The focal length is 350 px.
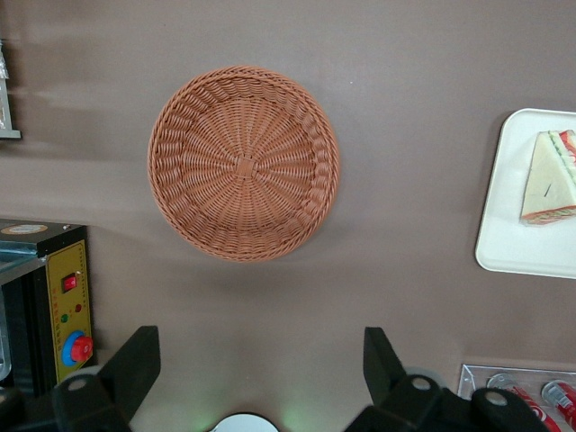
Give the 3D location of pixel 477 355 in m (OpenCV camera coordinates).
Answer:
(0.344, 0.249, 0.638)

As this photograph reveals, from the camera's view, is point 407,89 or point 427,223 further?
point 427,223

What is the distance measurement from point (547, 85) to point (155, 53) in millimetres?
613

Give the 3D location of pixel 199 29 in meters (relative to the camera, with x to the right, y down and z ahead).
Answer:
(-0.142, -0.299, 0.541)

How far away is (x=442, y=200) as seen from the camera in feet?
1.90

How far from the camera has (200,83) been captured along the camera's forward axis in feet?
1.66

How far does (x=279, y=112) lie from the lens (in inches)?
21.58

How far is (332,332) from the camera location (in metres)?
0.64

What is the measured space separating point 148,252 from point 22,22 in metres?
0.41

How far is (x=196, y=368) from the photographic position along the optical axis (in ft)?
2.21

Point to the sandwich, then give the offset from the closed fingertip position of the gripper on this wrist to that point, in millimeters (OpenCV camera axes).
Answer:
(549, 180), offset (395, -112, 349)

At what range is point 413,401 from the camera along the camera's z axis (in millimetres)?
96

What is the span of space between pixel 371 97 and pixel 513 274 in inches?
15.41

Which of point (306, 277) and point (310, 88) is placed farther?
point (306, 277)

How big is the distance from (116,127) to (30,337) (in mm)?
350

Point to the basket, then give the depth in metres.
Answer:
[243, 162], 0.568 metres

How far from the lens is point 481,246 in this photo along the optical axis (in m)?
0.59

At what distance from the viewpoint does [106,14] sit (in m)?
0.54
